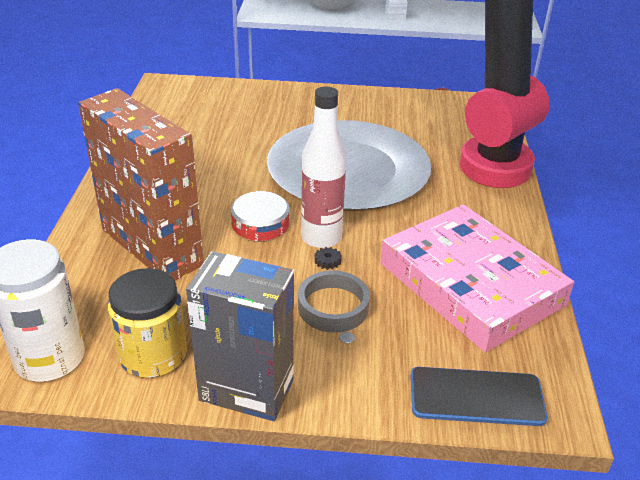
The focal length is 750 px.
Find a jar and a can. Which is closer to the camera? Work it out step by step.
Jar: pixel (38, 311), depth: about 80.0 cm
Can: pixel (260, 216), depth: about 107.3 cm
Compare the depths: 80.0 < 107.3
Closer to the camera: jar
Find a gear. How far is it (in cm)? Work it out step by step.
Location: (328, 258)
Edges: (314, 258), (341, 258)
Size in pixels = 341 - 314 = 27 px
Real size: about 3.7 cm
Distance from the camera = focal length * real size / size in pixels = 750 * 3.7 / 27 = 102.8 cm
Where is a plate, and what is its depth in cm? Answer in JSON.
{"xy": [370, 163], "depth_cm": 124.9}
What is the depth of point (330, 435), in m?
0.822
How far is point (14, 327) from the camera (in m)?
0.809
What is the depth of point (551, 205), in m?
2.645
